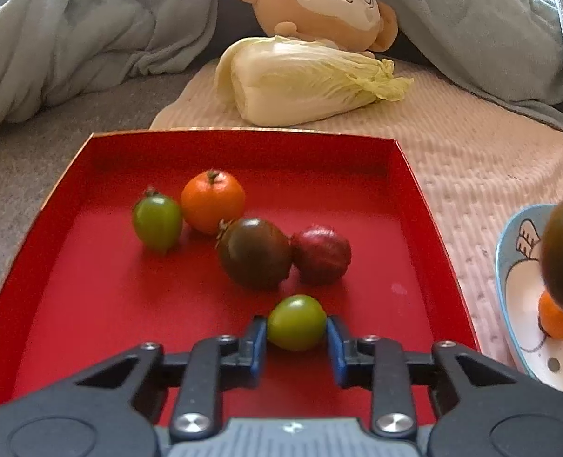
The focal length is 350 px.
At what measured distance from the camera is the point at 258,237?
17.0 cm

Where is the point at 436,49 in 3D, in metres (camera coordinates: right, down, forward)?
(0.212, -0.253, 0.400)

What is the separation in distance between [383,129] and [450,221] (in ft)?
0.34

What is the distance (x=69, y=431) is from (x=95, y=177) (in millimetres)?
234

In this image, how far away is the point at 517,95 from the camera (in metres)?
0.38

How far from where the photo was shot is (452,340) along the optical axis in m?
0.15

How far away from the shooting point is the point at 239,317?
17.7 cm

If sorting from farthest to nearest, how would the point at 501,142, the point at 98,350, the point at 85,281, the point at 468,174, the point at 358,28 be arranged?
1. the point at 358,28
2. the point at 501,142
3. the point at 468,174
4. the point at 85,281
5. the point at 98,350

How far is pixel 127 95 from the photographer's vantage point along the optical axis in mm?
379

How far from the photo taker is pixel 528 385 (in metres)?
0.06

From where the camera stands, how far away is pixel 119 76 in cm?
40.2

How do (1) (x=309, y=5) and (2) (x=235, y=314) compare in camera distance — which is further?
(1) (x=309, y=5)

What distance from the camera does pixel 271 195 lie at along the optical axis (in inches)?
9.45

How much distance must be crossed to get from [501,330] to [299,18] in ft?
1.19

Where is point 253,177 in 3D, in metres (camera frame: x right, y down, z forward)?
(-0.020, -0.037, 0.252)

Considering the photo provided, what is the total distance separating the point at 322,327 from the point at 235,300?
0.188ft

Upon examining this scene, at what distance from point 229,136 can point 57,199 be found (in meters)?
0.13

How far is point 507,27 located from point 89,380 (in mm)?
564

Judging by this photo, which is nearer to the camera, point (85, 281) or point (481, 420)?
point (481, 420)

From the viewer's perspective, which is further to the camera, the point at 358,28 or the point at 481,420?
the point at 358,28

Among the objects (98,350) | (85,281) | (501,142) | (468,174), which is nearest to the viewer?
(98,350)

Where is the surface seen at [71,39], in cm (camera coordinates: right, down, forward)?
(-26.8, -24.2, 33.1)

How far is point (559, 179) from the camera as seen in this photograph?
0.28 meters
